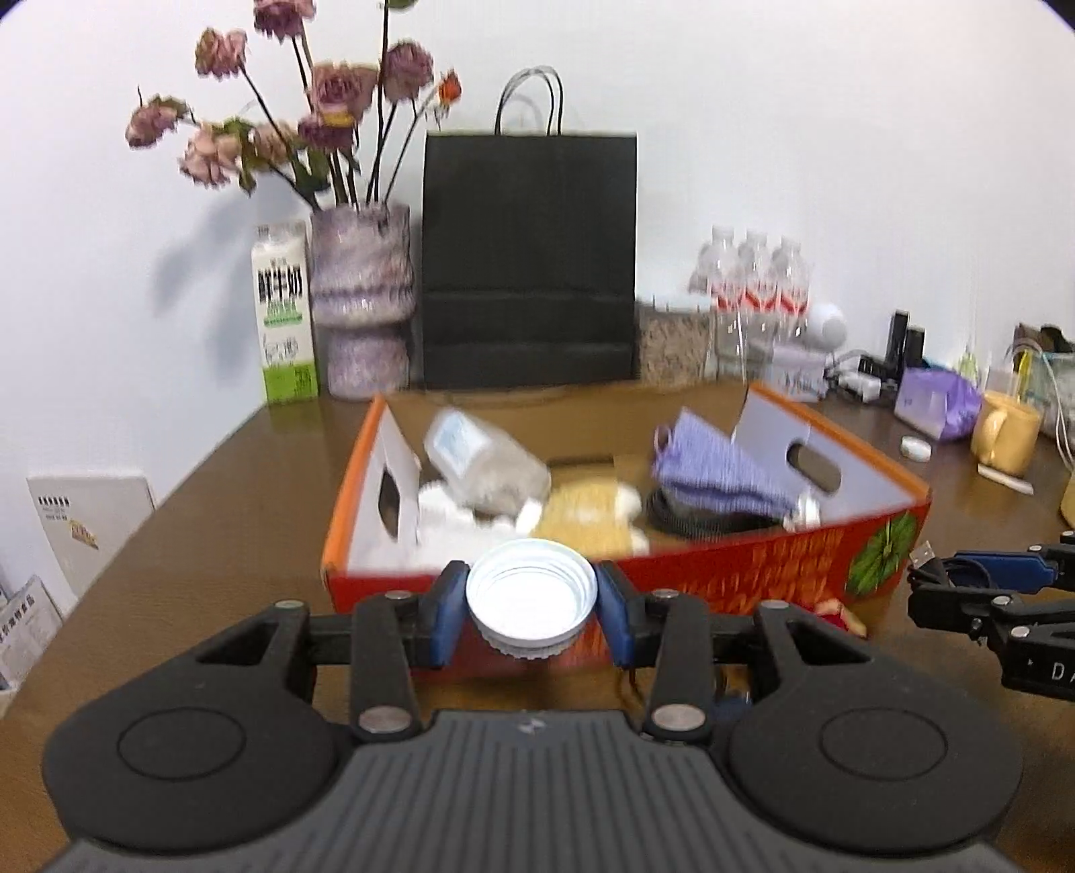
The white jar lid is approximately 3.4 cm in width.
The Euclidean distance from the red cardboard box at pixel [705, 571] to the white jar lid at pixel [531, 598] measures 11.3 cm.
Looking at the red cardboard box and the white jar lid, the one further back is the red cardboard box.
